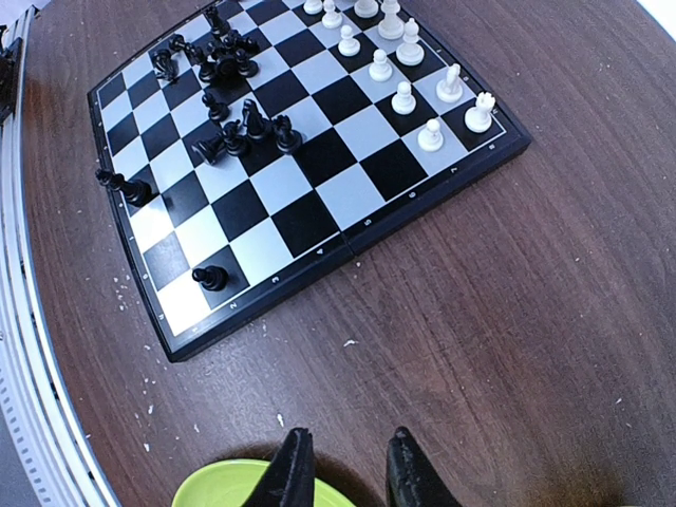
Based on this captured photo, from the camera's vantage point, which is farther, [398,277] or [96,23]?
[96,23]

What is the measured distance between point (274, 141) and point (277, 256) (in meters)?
0.078

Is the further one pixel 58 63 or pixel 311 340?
pixel 58 63

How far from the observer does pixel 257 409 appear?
8.46 inches

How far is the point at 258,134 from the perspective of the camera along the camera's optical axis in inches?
8.86

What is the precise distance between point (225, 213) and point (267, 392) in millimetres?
119

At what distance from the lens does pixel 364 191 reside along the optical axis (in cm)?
21.5

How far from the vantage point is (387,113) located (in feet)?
0.733

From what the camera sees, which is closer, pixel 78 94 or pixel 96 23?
pixel 78 94

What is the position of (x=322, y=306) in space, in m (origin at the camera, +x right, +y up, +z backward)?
(-0.013, -0.035, -0.222)

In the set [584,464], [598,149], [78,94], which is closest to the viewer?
[584,464]

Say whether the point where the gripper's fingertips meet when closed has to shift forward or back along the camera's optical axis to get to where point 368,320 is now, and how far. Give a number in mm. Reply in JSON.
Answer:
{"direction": "forward", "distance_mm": 125}

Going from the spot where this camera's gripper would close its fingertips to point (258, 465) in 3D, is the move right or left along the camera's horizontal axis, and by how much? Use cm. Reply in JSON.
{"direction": "left", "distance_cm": 5.4}

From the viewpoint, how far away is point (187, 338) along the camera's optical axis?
212mm

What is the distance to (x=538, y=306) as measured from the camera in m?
0.205

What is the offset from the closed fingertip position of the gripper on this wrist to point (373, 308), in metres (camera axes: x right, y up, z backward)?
(0.017, 0.019, -0.126)

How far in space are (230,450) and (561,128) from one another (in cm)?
33.2

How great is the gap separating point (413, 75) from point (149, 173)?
0.205 m

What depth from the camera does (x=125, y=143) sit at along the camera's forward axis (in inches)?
9.78

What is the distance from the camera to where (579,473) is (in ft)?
0.584

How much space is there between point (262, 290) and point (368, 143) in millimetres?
113

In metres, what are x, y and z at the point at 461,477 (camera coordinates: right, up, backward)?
(0.075, -0.146, -0.191)

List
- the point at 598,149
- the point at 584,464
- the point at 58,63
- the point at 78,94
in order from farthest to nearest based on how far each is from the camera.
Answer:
the point at 58,63, the point at 78,94, the point at 598,149, the point at 584,464

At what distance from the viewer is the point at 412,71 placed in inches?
8.95

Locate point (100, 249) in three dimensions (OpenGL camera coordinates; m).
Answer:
(-0.202, 0.001, -0.252)

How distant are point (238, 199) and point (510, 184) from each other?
0.181 metres

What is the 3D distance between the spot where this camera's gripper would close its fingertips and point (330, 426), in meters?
0.129
